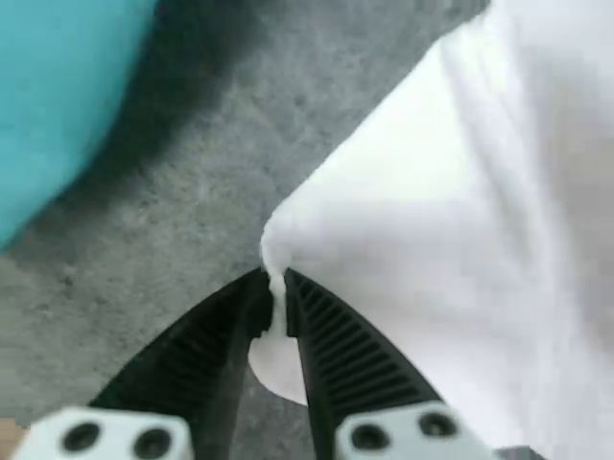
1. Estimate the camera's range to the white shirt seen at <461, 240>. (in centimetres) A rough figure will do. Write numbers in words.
Twelve centimetres.
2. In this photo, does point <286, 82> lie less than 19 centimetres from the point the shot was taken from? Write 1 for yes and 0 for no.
1
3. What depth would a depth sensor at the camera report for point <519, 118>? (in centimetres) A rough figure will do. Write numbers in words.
Eleven centimetres.
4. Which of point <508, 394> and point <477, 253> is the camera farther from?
Point <508, 394>.
